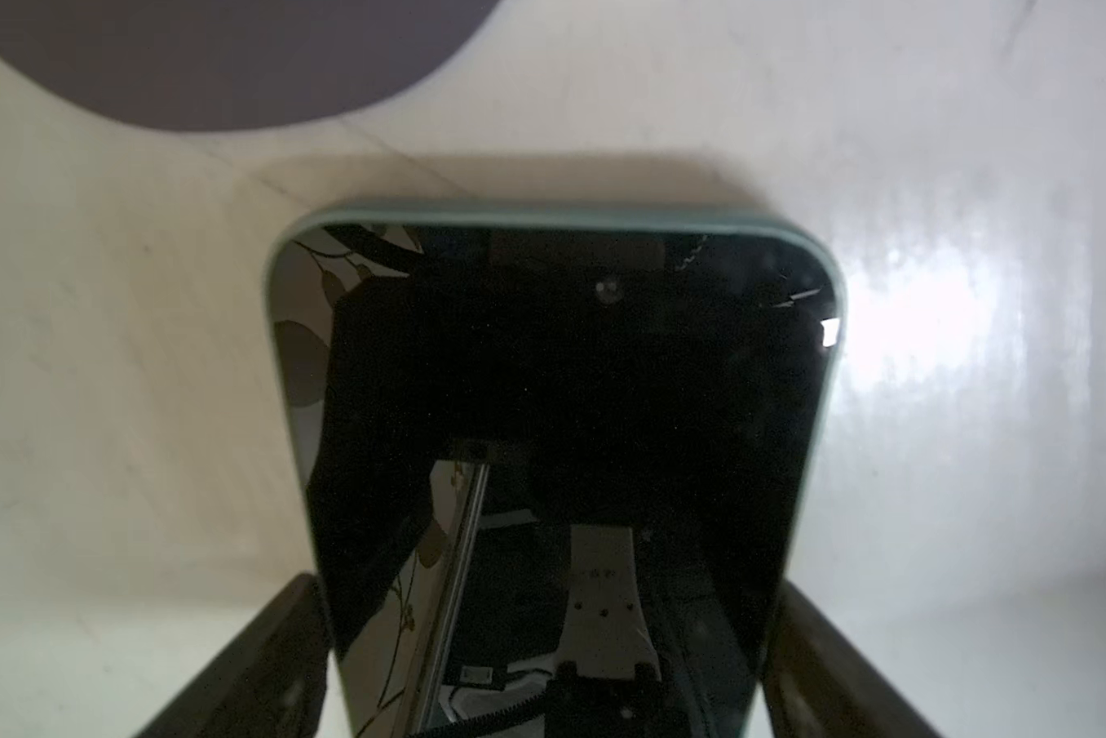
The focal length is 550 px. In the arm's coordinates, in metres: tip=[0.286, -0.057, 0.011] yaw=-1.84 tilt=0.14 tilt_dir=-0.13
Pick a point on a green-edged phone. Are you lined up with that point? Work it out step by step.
Green-edged phone: at (550, 406)
Going straight down, the gripper lands at: (544, 606)
Offset right in the picture ~ 0.001 m
Offset up in the picture ~ 0.041 m
Picture right, in the arm's axes = (cos(yaw), sin(yaw)) = (cos(-1.84), sin(-1.84)) = (-0.266, -0.964)
Picture up, in the arm's axes = (-sin(yaw), cos(yaw)) = (0.964, -0.266)
Move = offset right * picture right + offset up * picture up = 0.001 * (-0.266, -0.964) + 0.041 * (0.964, -0.266) = (0.039, -0.012) m
New position = tip + move = (0.286, -0.057) + (0.039, -0.012) = (0.325, -0.069) m
Distance to move = sqrt(0.039**2 + (-0.012)**2) = 0.041 m
Lined up (within 0.02 m)? 0.041 >= 0.02, so no
